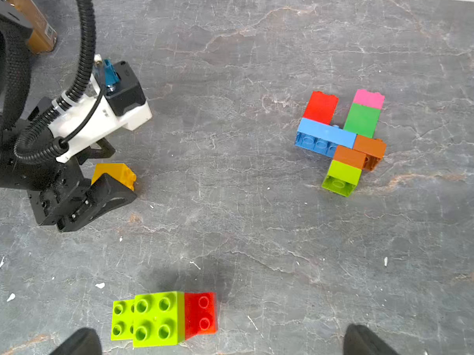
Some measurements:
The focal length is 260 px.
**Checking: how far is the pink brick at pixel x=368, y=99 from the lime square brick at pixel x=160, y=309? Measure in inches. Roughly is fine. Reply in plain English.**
I'd say 12 inches.

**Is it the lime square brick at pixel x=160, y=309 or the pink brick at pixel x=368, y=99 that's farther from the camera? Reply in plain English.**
My answer is the pink brick.

